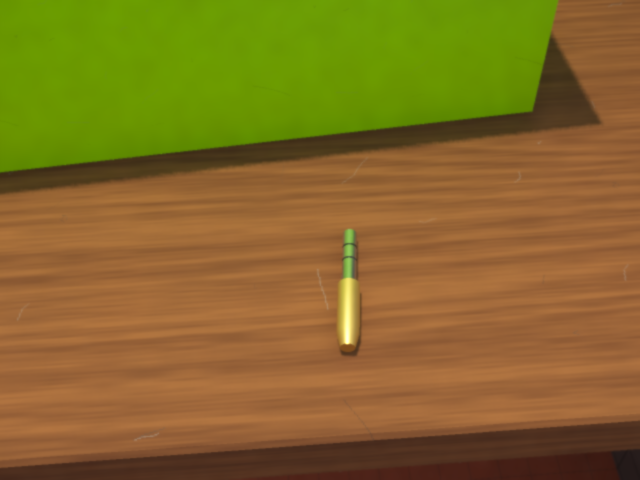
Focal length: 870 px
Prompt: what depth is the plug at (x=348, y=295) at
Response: 36.4cm from the camera.

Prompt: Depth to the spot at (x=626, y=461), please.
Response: Close to 122.4cm.

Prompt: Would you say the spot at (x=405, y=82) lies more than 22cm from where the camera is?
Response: yes

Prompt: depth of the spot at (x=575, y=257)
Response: Estimated at 38.9cm.

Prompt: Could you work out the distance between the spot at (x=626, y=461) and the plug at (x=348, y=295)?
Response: Looks like 99.8cm.

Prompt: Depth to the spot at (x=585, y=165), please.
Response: About 42.8cm from the camera.

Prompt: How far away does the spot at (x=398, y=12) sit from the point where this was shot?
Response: I'd estimate 39.1cm.

